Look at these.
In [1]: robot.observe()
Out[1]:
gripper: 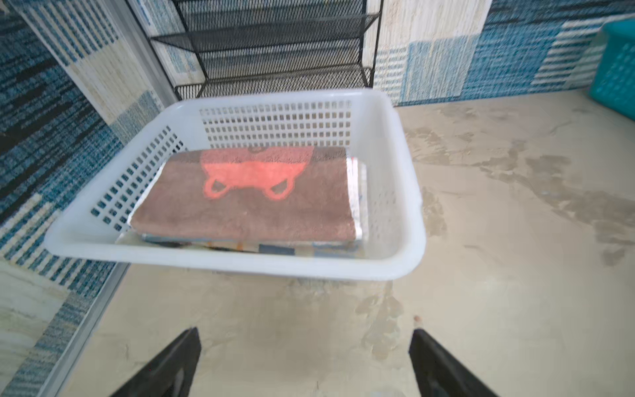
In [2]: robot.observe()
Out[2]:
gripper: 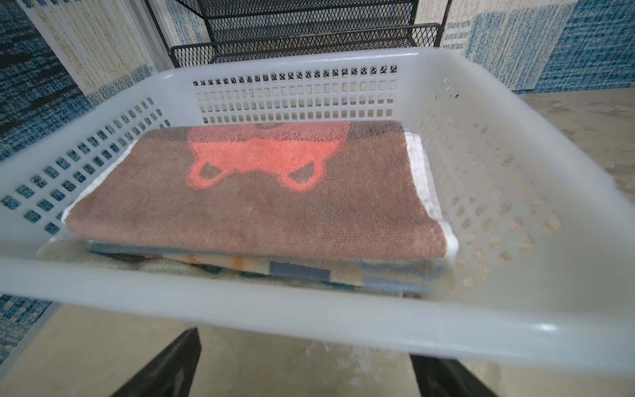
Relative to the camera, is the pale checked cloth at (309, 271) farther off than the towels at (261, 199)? No.
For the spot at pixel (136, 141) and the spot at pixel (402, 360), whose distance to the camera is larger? The spot at pixel (136, 141).
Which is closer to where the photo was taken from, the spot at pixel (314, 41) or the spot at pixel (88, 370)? The spot at pixel (88, 370).
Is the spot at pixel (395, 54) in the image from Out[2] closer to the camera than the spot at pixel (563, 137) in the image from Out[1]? Yes.
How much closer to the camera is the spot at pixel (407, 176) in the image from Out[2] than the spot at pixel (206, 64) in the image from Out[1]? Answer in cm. 30.0 cm.
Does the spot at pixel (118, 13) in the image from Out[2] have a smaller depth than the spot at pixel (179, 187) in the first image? No.
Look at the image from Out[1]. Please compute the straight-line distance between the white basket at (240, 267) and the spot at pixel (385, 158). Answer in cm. 18.3 cm.
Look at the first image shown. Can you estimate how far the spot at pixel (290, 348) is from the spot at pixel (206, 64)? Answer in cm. 49.0 cm.
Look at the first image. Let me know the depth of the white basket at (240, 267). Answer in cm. 16.5 cm.
